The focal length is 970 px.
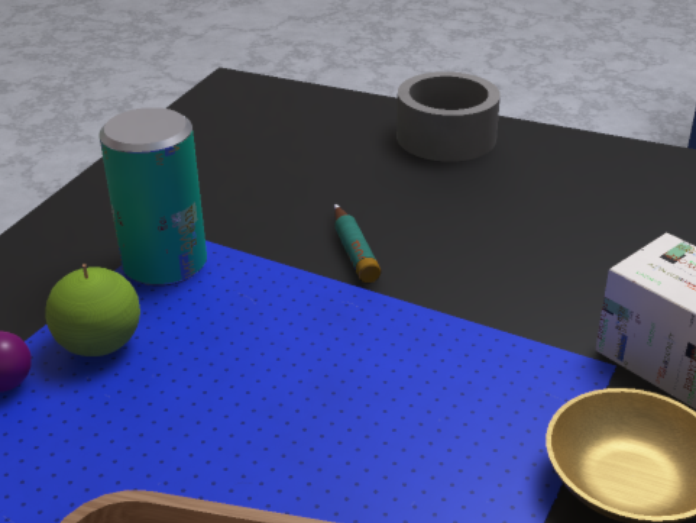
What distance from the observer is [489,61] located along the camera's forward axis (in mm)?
2604

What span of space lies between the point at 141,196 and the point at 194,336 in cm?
10.7

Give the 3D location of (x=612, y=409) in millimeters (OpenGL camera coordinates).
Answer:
(167, -93, -607)

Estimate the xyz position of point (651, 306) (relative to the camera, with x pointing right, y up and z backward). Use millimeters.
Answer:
(198, -29, -628)

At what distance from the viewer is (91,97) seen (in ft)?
7.986

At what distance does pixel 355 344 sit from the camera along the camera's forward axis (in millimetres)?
691

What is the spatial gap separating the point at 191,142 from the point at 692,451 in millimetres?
399

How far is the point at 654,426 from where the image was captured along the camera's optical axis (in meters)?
0.601

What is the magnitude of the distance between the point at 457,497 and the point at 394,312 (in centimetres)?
18.2

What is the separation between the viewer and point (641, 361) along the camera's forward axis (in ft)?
2.145

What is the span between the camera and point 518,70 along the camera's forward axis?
2.556 meters

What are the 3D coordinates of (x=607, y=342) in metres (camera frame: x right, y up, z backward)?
(0.180, -0.056, -0.672)

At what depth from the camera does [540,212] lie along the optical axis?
2.750 ft

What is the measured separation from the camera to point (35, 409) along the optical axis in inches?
25.22

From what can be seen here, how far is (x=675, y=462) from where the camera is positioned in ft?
1.919
